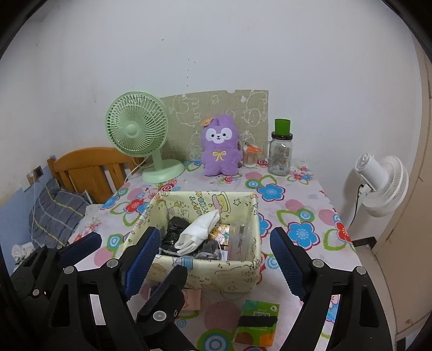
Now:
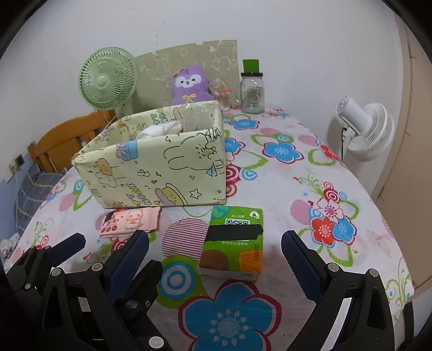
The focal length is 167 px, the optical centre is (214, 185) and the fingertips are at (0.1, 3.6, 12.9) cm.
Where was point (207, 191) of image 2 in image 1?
[241, 287]
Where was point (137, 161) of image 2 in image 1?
[190, 271]
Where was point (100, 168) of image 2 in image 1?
[154, 266]
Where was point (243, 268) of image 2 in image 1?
[262, 344]
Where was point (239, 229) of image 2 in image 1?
[262, 319]
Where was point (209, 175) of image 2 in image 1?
[246, 281]
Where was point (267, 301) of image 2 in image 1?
out of view
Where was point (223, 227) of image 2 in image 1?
[251, 317]
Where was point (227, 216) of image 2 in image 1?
[255, 310]
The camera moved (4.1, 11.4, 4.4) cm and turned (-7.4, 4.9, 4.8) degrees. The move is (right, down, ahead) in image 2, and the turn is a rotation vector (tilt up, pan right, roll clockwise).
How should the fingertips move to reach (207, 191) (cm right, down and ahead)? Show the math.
Match in image 1: (241, 287)
Lens distortion: too large to triangulate
Depth by eye ~ 18.9 cm
Right of the camera = (x - centre x) * depth / focal length = (207 - 214) * 18.9 / 167 = -0.8 cm
Down from the camera = (y - centre y) * depth / focal length = (191 - 185) * 18.9 / 167 = 0.7 cm
From the fingertips = (right, down, depth) - fingertips = (-0.8, 0.7, 18.9) - (0.1, 3.6, 12.9) = (-0.9, -2.9, 6.0) cm
If I closed now, would that point be between the fingertips? no
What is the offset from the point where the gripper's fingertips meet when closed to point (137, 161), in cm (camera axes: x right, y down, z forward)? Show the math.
Match in image 1: (190, 271)
Lens distortion: too large to triangulate
Depth by eye ~ 16.0 cm
Right of the camera ~ -8.1 cm
Down from the camera ~ -2.5 cm
From the fingertips = (right, down, depth) - fingertips = (-8.1, -2.5, 16.0) - (0.1, 3.6, 12.9) = (-8.2, -6.1, 3.1) cm
If I closed now, would that point be between the fingertips? no
